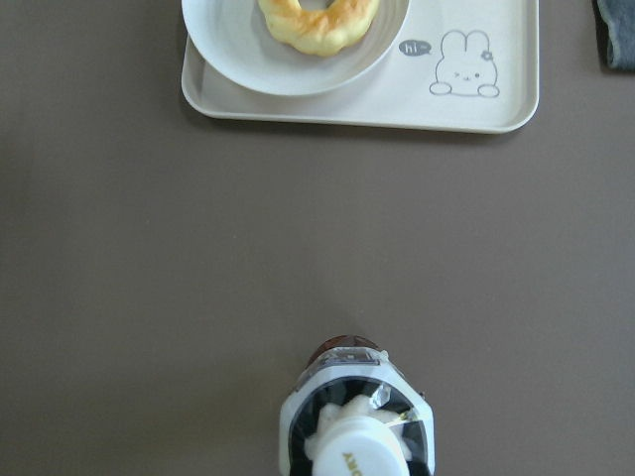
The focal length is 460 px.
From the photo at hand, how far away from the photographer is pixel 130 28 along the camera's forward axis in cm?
43.2

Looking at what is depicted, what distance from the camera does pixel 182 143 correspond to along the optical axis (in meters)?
0.41

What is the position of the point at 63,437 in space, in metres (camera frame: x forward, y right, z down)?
(0.369, -0.205, 0.162)

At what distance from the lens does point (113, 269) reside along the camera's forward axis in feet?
1.28

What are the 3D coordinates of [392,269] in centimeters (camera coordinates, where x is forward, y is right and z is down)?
(37.8, 6.1, 2.7)

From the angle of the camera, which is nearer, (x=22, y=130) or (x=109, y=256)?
(x=109, y=256)

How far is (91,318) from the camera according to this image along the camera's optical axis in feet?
1.26

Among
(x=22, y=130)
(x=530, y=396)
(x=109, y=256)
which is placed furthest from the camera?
(x=22, y=130)

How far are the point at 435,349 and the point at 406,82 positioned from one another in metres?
0.23

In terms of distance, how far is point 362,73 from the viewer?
379mm

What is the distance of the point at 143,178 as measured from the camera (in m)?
0.40

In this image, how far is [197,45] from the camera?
1.287 ft

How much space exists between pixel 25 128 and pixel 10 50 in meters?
0.08

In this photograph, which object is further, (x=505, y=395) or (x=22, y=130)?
(x=22, y=130)

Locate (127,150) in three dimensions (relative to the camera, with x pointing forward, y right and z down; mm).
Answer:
(410, -171, -77)

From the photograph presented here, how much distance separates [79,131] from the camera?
416 mm

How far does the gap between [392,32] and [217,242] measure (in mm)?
236

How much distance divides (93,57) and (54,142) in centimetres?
8.9

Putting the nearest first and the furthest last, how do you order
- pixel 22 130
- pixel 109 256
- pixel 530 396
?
pixel 530 396, pixel 109 256, pixel 22 130

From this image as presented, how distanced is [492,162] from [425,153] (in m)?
0.06

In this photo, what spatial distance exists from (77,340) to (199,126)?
21.0 centimetres

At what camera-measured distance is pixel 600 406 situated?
351 mm
